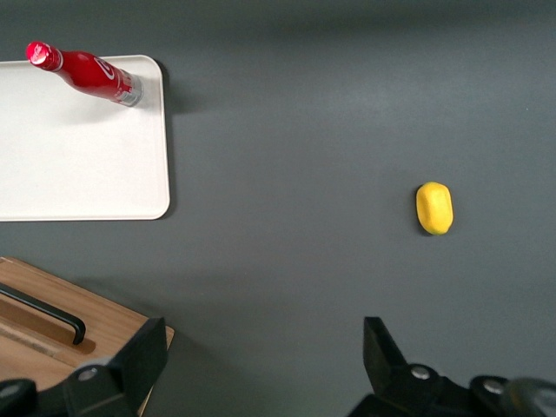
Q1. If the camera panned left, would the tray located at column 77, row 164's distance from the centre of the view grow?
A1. no

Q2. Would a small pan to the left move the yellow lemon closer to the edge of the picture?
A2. yes

